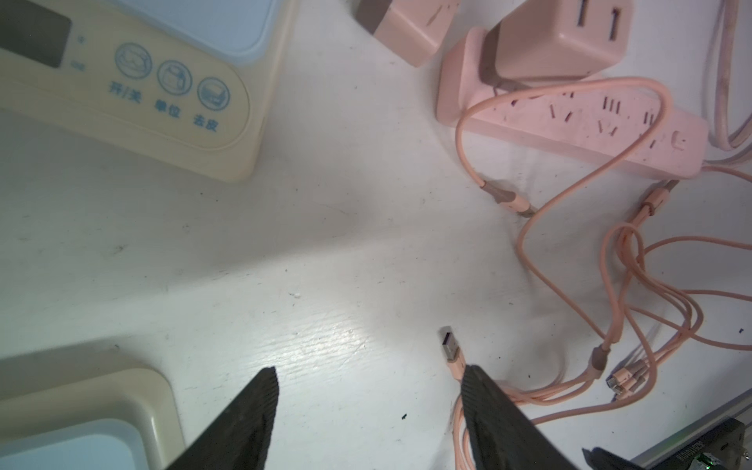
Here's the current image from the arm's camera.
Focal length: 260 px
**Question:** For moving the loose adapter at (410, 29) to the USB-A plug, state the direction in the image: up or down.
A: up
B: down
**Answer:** B

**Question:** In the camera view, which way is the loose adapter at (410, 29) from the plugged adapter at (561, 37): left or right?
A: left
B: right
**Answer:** A

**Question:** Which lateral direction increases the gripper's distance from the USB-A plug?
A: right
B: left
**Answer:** B

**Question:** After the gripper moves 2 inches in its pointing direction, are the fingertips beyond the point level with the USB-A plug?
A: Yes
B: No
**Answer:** B

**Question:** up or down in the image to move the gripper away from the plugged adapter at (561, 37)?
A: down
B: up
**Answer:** A

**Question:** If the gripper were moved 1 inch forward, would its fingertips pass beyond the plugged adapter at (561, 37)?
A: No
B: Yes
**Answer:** A

